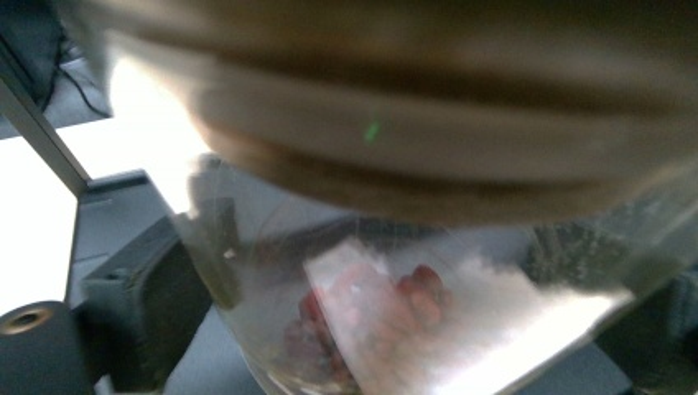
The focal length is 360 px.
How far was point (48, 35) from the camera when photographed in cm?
152.4

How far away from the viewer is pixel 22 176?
223 millimetres

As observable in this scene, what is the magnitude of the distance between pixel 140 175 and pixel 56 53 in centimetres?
193.9

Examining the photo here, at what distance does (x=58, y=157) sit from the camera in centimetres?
18.9

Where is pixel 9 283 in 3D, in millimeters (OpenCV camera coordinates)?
(-170, 43, 177)

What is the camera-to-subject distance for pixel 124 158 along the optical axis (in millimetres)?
240

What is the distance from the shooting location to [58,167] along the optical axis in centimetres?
19.2

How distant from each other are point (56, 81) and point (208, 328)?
1928 millimetres

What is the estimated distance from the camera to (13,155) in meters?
0.23

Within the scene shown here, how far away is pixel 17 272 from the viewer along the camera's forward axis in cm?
18.1

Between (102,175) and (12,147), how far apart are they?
7.1 centimetres

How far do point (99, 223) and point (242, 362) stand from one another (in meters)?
0.12

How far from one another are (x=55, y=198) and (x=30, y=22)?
1698mm

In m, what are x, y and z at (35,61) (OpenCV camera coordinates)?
(-1.190, -0.515, 1.344)

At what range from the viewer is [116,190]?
0.692 ft

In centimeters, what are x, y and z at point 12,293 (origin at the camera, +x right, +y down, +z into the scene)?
(-16.5, 4.7, 17.4)

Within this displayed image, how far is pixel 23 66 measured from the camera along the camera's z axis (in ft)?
4.04
